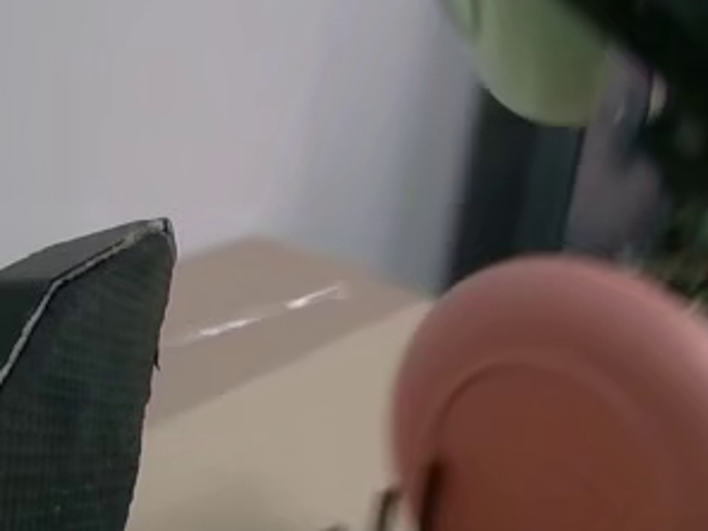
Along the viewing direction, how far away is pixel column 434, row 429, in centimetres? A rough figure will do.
Around 44 cm.
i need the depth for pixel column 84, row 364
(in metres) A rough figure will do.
The depth is 0.08 m.
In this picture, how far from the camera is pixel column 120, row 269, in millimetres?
Pixel column 120, row 269 sits about 88 mm away.
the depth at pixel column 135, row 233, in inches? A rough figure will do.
It's roughly 4 in from the lens.
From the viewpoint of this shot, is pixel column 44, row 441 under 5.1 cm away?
no
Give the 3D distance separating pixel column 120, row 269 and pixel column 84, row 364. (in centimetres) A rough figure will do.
1 cm
